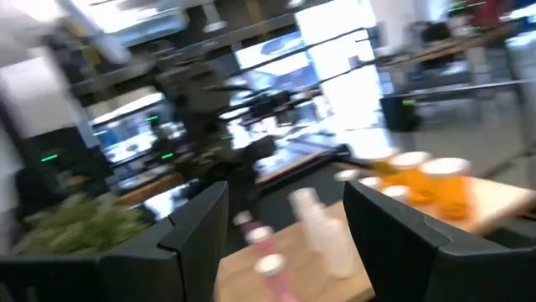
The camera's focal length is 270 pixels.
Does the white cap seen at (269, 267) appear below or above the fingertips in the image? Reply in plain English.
In the image, the white cap seen at (269, 267) is below the fingertips.
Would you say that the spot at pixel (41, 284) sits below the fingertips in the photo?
Yes.
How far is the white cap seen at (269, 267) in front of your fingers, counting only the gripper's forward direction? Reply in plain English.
Along the tool axis, the white cap seen at (269, 267) sits beyond the tool tip by 16.9 centimetres.
